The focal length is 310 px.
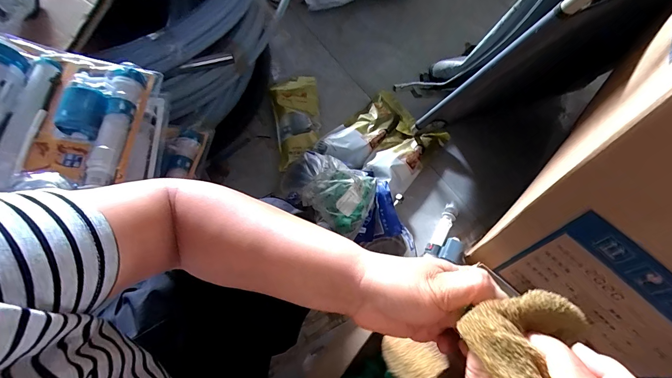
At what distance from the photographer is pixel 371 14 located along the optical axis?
1.305 m

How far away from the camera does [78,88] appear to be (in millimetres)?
431

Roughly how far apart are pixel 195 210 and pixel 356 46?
1378mm

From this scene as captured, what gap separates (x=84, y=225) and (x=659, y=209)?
23.19 inches

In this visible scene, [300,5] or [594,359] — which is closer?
[594,359]

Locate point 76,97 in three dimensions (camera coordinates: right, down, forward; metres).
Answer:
(-0.360, -0.127, 0.426)

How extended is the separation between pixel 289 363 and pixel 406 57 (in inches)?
60.08

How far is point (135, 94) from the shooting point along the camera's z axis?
456mm

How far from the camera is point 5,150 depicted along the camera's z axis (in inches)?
15.54

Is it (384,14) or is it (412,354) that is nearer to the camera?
(412,354)

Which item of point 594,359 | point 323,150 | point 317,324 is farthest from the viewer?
point 323,150

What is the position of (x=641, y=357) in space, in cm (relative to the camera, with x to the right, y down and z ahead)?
(50.8, 28.0, 51.2)

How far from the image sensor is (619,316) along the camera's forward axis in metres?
0.511

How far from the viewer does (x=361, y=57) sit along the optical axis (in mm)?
1515

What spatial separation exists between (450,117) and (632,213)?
0.488 meters

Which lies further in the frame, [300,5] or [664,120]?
[300,5]

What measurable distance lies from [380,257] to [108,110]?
44.1cm

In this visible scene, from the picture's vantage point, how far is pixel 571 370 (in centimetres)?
15.8

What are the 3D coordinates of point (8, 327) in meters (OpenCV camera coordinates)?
(-0.158, 0.067, 0.148)

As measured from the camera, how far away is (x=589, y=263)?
517 millimetres

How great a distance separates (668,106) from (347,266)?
0.386 m

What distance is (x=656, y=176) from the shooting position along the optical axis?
365 millimetres

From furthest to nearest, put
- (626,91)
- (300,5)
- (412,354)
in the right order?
1. (300,5)
2. (626,91)
3. (412,354)
